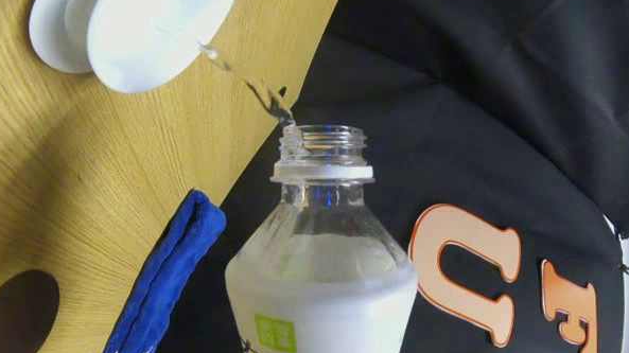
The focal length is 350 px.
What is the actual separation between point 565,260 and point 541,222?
12.7 centimetres

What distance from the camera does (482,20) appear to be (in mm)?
684

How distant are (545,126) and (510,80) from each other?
0.469 ft

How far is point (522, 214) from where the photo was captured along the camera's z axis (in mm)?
605

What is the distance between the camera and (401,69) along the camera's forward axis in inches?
26.39

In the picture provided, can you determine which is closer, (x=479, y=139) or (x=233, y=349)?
(x=233, y=349)

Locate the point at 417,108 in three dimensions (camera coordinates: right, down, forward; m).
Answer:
(0.200, -0.161, 0.648)

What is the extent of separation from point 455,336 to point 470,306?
0.223 ft

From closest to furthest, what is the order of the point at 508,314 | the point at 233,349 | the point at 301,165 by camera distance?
the point at 301,165 → the point at 233,349 → the point at 508,314

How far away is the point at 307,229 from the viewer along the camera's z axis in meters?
0.082

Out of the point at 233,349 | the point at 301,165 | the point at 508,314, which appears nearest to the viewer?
the point at 301,165

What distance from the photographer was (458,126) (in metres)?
0.639

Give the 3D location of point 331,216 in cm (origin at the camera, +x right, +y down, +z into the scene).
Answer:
(0.4, 1.1, 8.5)

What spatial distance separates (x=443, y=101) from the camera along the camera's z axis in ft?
2.146

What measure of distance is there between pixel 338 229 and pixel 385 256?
0.014m

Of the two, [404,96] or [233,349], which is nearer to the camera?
[233,349]

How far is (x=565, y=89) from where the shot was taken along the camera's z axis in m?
0.659

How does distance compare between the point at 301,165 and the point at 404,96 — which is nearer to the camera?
the point at 301,165

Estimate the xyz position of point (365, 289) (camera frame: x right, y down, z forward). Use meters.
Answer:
(0.011, 0.028, 0.070)

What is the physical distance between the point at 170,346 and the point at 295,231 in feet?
1.341

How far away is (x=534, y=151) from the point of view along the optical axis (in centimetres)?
65.9

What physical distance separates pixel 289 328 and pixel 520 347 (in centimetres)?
68.4

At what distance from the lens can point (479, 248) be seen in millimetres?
571
